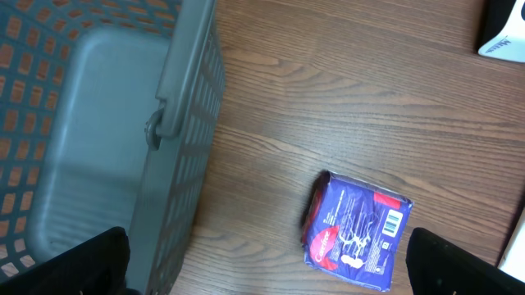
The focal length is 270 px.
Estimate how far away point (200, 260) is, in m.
0.411
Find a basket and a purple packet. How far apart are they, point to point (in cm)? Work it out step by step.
Basket: pixel (95, 177), depth ≈ 41.3 cm
Purple packet: pixel (358, 215), depth ≈ 34.7 cm
Offset across the image ≈ 38.8 cm
Depth offset = 41.3 - 34.7 = 6.6 cm
Straight-line distance = √(offset across the image² + depth offset²) = √(38.8² + 6.6²) = 39.4 cm
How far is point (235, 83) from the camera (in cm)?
41.8
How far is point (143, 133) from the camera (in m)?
0.414
